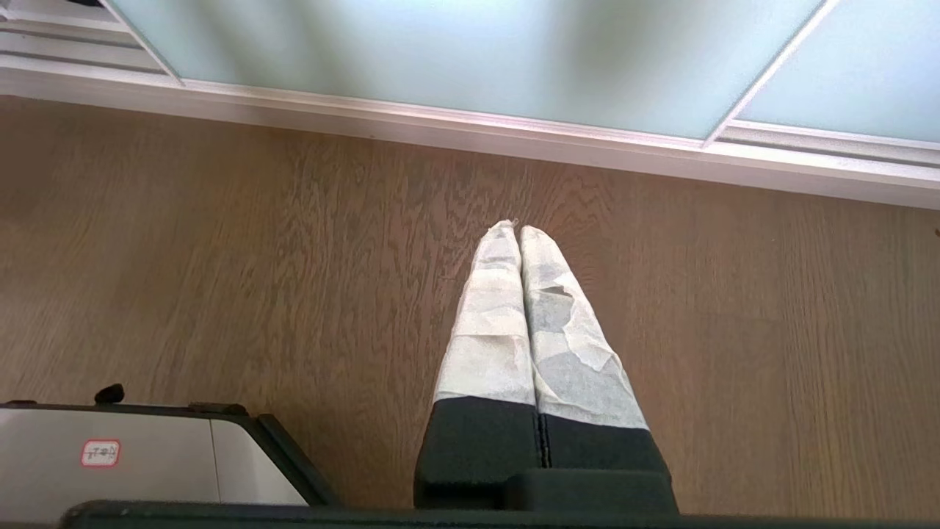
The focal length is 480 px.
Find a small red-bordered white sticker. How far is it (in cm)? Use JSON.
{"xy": [103, 449], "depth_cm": 42.3}
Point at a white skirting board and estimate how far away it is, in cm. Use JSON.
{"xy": [772, 167], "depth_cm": 72.5}
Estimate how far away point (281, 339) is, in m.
0.71
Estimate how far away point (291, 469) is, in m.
0.42
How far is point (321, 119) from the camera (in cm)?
76.9
